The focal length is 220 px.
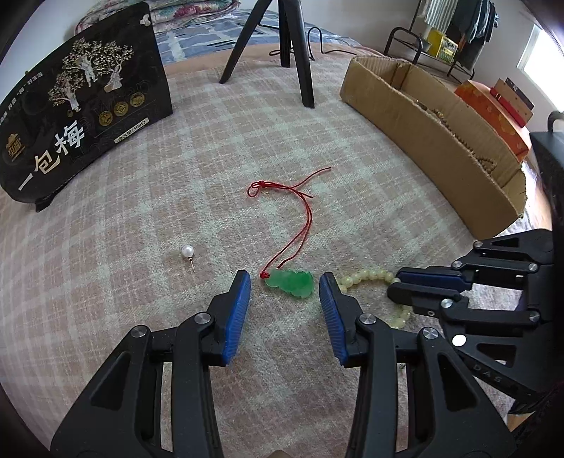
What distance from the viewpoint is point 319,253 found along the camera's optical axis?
0.145 metres

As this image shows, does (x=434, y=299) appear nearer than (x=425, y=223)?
Yes

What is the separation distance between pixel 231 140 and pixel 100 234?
0.146m

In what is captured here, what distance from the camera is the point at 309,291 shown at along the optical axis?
0.131m

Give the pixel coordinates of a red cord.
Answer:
(310, 216)

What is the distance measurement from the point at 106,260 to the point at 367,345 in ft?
0.583

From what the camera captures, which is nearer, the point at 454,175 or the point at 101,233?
the point at 101,233

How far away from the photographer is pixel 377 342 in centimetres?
6.2

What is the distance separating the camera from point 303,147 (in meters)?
0.193

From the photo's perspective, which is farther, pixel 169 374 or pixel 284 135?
pixel 284 135

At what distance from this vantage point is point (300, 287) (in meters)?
0.131

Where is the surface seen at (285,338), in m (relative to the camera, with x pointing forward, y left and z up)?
(0.118, -0.002, -0.070)

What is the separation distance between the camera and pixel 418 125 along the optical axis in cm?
16.7

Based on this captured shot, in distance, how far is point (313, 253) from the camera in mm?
145

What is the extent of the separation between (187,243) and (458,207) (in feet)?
0.831

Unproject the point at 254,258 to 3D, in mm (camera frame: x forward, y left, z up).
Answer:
(140, 18, -24)

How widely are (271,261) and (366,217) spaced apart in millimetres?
82

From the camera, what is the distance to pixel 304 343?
11.7 cm
